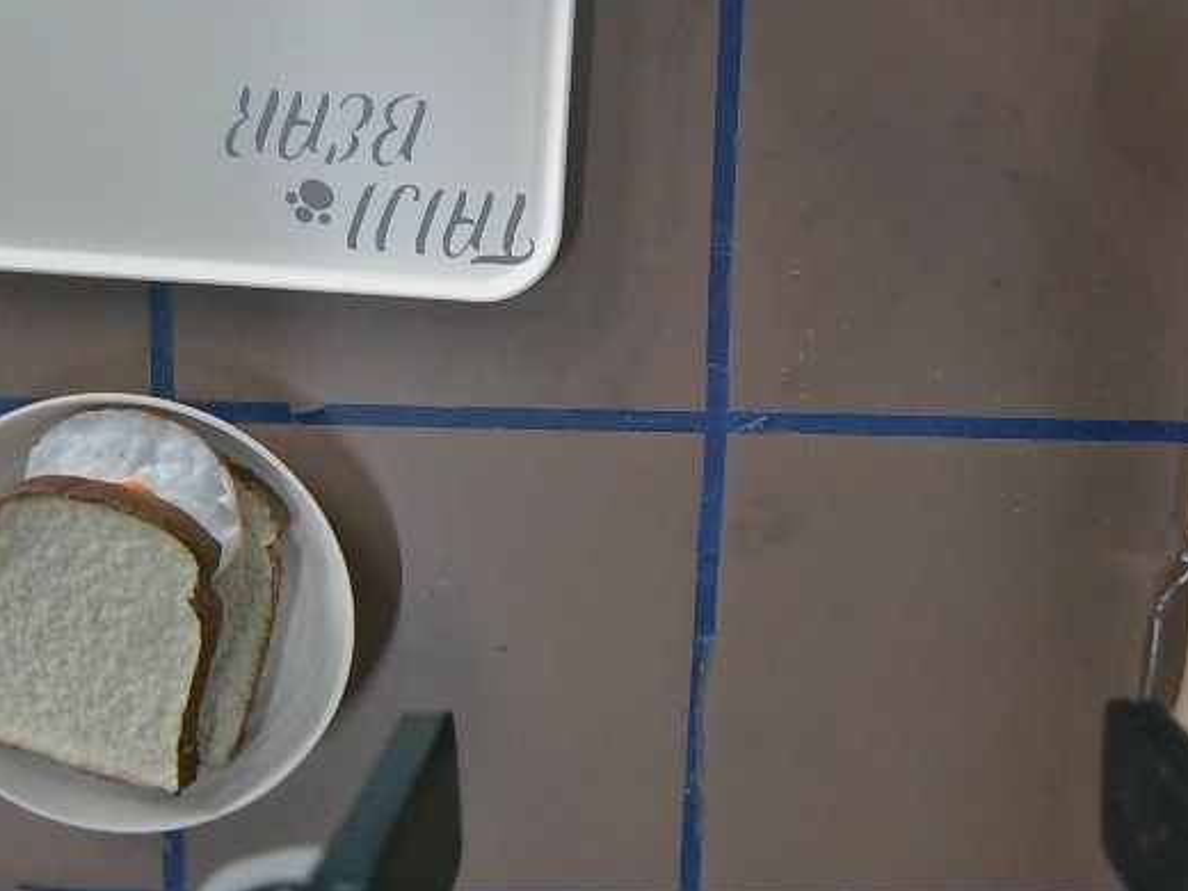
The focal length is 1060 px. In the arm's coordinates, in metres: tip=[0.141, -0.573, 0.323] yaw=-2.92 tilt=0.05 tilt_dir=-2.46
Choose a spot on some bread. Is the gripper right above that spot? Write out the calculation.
Bread: pixel (87, 622)
Where the gripper would land: (695, 426)
Gap right in the image ≈ -0.255 m
Gap up in the image ≈ -0.073 m
Image right, in the arm's axes = (cos(yaw), sin(yaw)) = (cos(-2.92), sin(-2.92)) = (-0.976, -0.220)
Image up, in the arm's axes = (-sin(yaw), cos(yaw)) = (0.220, -0.976)
Move = gap right × image right + gap up × image up = -0.255 × (-0.976, -0.220) + (-0.073) × (0.220, -0.976) = (0.233, 0.127) m
Goal = tip + move = (0.141, -0.573) + (0.233, 0.127) = (0.374, -0.446) m
Length of the move = √(0.233² + 0.127²) = 0.265 m
Lined up (within 0.02 m)? 0.265 ≥ 0.02, so no
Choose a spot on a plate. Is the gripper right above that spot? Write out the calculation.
Plate: pixel (307, 668)
Where the gripper would land: (695, 426)
Gap right in the image ≈ -0.176 m
Gap up in the image ≈ -0.106 m
Image right, in the arm's axes = (cos(yaw), sin(yaw)) = (cos(-2.92), sin(-2.92)) = (-0.976, -0.220)
Image up, in the arm's axes = (-sin(yaw), cos(yaw)) = (0.220, -0.976)
Move = gap right × image right + gap up × image up = -0.176 × (-0.976, -0.220) + (-0.106) × (0.220, -0.976) = (0.148, 0.142) m
Goal = tip + move = (0.141, -0.573) + (0.148, 0.142) = (0.289, -0.431) m
Length of the move = √(0.148² + 0.142²) = 0.205 m
Lined up (within 0.02 m)? 0.205 ≥ 0.02, so no
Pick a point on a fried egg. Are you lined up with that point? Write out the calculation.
Fried egg: pixel (133, 448)
Where the gripper would land: (695, 426)
Gap right in the image ≈ -0.237 m
Gap up in the image ≈ -0.001 m
Image right, in the arm's axes = (cos(yaw), sin(yaw)) = (cos(-2.92), sin(-2.92)) = (-0.976, -0.220)
Image up, in the arm's axes = (-sin(yaw), cos(yaw)) = (0.220, -0.976)
Move = gap right × image right + gap up × image up = -0.237 × (-0.976, -0.220) + (-0.001) × (0.220, -0.976) = (0.231, 0.053) m
Goal = tip + move = (0.141, -0.573) + (0.231, 0.053) = (0.372, -0.520) m
Length of the move = √(0.231² + 0.053²) = 0.237 m
Lined up (within 0.02 m)? 0.237 ≥ 0.02, so no
